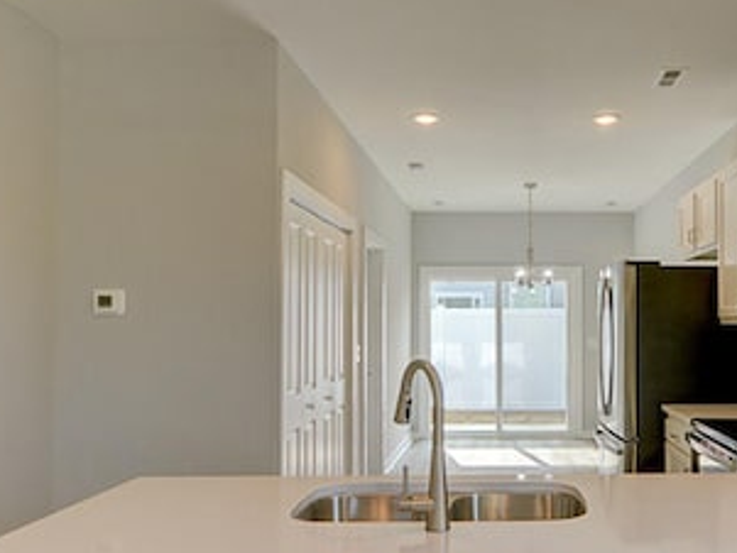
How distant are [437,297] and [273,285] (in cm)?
507

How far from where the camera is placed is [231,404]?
10.9ft

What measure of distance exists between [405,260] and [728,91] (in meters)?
4.49

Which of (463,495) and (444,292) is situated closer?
(463,495)

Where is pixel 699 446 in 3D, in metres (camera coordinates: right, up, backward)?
(1.43, -0.74, -2.91)

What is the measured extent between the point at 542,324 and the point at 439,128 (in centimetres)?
389

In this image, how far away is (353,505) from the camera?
2.05m

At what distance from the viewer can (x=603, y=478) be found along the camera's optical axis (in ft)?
6.44

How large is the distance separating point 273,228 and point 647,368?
2164mm

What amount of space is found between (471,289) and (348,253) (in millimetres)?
3460

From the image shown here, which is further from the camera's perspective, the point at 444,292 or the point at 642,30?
the point at 444,292

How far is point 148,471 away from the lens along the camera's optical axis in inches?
133

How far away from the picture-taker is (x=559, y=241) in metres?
7.91

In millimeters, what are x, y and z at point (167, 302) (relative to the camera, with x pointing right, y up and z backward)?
(-828, -116, -3394)

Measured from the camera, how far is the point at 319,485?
209cm

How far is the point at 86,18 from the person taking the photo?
3.28 m

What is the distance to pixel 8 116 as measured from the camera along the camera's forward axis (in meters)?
3.28

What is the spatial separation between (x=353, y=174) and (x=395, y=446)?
3205 millimetres

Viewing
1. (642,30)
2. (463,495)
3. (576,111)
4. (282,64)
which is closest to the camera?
(463,495)

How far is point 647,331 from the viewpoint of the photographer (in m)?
3.89

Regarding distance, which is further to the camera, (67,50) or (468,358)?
(468,358)

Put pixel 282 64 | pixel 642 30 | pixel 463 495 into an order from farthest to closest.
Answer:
pixel 282 64 → pixel 642 30 → pixel 463 495

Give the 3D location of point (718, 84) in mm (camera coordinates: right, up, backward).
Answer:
(1824, 1007, -3536)
